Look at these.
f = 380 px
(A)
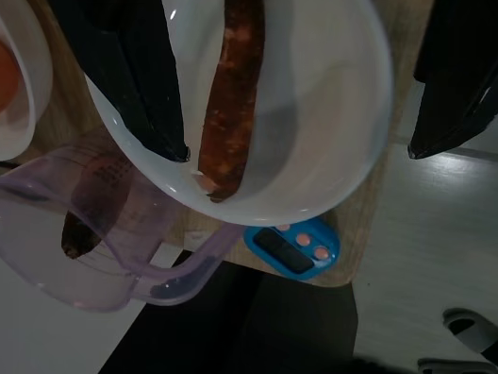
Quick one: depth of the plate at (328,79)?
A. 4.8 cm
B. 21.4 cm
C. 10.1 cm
B
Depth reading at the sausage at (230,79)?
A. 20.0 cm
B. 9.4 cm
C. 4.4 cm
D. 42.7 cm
A
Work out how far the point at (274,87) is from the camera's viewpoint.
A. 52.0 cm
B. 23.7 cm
B
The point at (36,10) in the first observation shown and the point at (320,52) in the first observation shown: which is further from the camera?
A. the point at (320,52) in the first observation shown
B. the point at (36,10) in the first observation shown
B
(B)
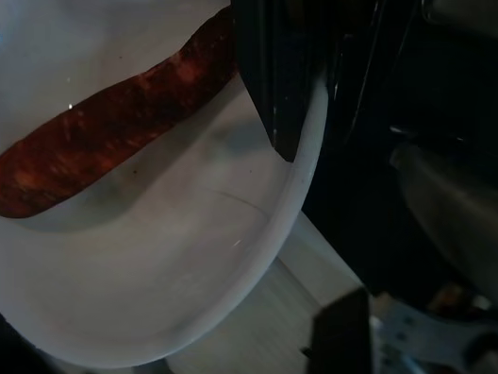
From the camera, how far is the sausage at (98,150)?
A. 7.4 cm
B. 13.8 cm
B
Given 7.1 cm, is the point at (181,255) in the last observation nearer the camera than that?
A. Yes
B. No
B
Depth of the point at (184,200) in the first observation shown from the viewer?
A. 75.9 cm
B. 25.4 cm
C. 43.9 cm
B
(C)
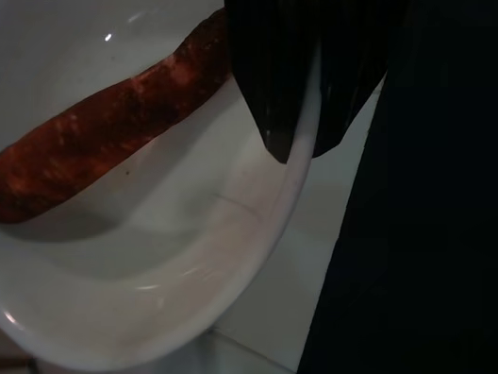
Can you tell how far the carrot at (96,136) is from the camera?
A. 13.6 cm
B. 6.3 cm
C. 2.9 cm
A
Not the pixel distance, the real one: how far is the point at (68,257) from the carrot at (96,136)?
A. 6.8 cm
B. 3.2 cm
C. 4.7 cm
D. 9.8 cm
C
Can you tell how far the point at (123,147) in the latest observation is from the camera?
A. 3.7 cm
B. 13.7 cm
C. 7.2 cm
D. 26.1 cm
B
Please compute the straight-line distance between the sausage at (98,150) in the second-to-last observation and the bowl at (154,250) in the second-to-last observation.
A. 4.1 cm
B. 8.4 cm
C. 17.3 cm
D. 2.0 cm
A
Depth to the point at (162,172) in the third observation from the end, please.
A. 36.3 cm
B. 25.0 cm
B
